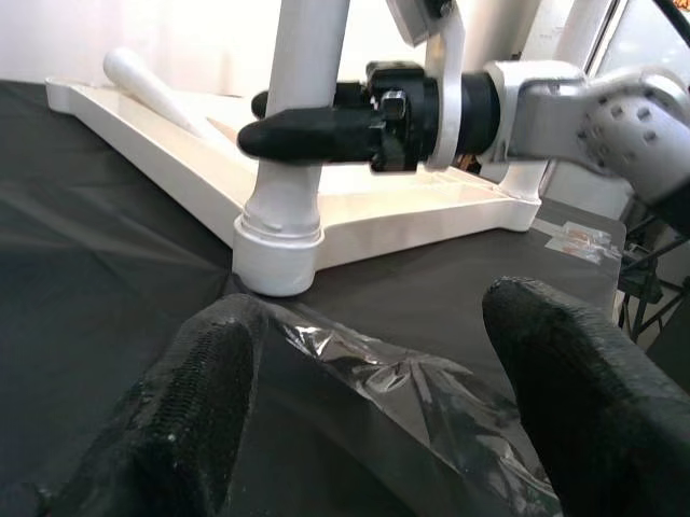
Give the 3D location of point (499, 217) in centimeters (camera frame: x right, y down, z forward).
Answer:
(19.5, -5.3, 56.5)

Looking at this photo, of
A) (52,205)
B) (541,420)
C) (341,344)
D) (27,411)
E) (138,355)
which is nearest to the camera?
(541,420)

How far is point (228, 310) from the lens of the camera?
0.284 feet

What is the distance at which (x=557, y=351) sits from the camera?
0.236 feet

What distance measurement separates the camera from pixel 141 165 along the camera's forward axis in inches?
16.47

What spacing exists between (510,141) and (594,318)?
0.684ft

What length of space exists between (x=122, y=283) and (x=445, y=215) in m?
0.304

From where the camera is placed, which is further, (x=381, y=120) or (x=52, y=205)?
(x=52, y=205)

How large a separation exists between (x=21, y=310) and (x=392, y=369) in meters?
0.207

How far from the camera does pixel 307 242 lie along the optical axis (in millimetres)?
294

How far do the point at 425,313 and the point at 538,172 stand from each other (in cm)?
32.6

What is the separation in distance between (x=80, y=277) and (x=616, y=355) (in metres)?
0.295

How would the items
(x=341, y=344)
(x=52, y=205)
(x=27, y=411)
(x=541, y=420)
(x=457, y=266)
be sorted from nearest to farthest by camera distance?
1. (x=541, y=420)
2. (x=27, y=411)
3. (x=341, y=344)
4. (x=52, y=205)
5. (x=457, y=266)

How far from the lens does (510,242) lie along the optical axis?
556mm

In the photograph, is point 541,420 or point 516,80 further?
point 516,80

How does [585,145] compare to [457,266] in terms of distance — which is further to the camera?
[457,266]

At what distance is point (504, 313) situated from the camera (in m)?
0.093

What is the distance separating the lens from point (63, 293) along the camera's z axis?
0.837 feet

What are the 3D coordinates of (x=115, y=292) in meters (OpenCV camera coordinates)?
(-0.143, 0.021, 0.267)

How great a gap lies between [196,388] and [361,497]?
0.142 metres

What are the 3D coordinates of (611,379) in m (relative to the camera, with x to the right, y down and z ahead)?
(0.037, 0.017, 0.061)

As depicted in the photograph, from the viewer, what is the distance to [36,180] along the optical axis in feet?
1.246

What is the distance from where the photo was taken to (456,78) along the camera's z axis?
0.776 feet
